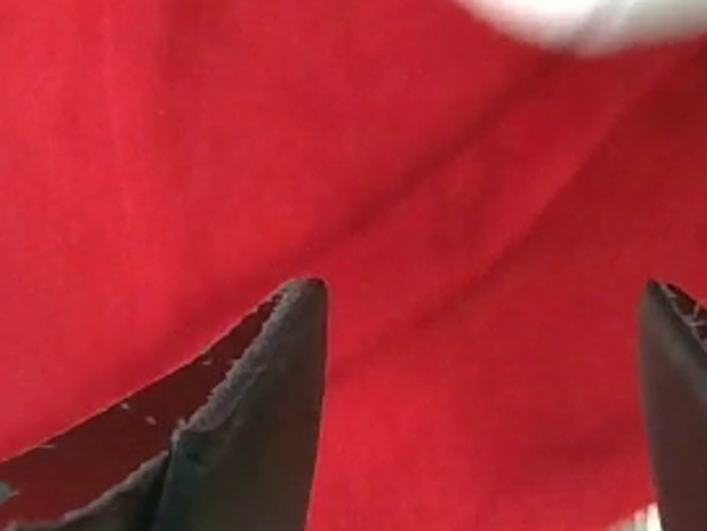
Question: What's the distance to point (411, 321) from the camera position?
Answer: approximately 25.9 centimetres

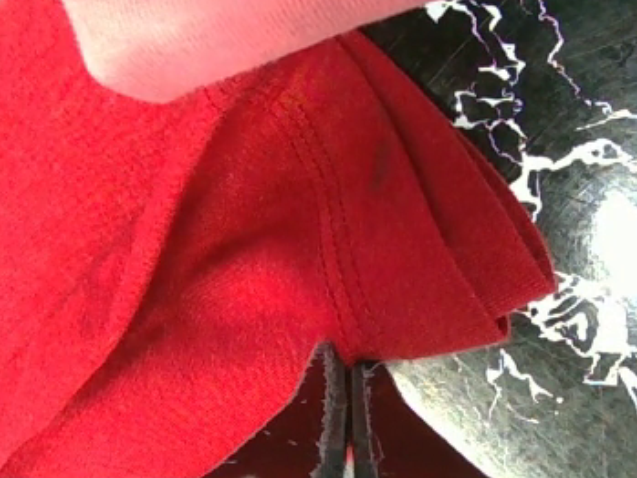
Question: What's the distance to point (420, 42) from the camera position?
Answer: approximately 17.4 centimetres

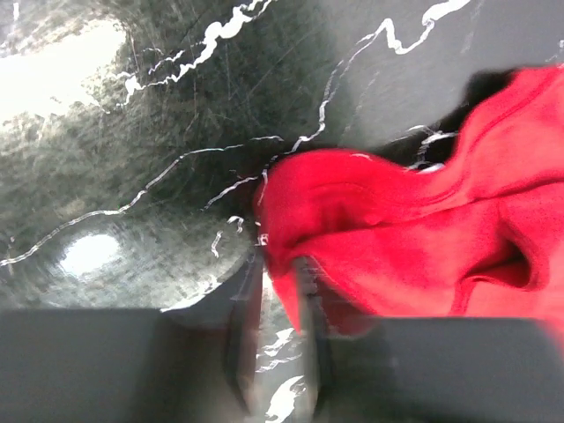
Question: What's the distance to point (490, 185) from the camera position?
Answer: approximately 19.2 centimetres

